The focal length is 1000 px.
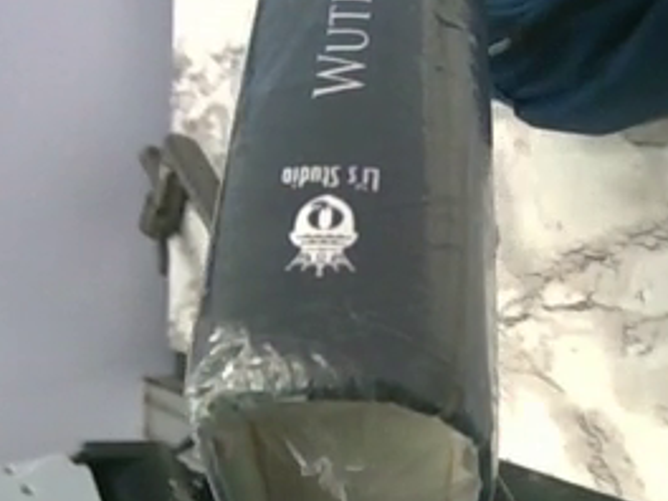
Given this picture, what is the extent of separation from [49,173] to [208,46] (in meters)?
0.17

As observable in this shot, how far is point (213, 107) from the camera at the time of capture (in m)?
0.76

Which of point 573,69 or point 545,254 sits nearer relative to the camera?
point 573,69

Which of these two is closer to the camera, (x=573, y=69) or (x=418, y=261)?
(x=418, y=261)

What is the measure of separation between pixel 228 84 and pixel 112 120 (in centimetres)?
15.4

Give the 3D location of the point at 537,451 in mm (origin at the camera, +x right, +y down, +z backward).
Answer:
(94, 93, -445)

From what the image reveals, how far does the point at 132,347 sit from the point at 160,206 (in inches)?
5.79

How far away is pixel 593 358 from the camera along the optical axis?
1.369 feet

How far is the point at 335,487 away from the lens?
0.07 m

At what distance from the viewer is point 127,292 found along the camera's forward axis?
0.86 meters

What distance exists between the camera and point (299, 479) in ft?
0.24

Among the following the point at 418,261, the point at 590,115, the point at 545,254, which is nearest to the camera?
the point at 418,261

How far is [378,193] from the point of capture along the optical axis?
0.07m

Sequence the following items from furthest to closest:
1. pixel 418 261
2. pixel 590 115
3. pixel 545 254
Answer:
pixel 545 254 → pixel 590 115 → pixel 418 261

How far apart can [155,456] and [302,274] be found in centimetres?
52.5

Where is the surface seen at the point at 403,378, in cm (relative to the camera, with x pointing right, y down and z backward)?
(0.5, 0.9, -6.6)

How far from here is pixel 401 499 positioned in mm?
75

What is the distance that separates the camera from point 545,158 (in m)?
0.45

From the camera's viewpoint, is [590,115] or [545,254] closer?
[590,115]

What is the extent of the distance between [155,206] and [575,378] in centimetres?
44.7

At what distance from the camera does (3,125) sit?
808mm

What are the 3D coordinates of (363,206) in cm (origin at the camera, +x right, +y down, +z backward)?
(0.2, -0.3, -7.2)

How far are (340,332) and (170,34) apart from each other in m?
0.84
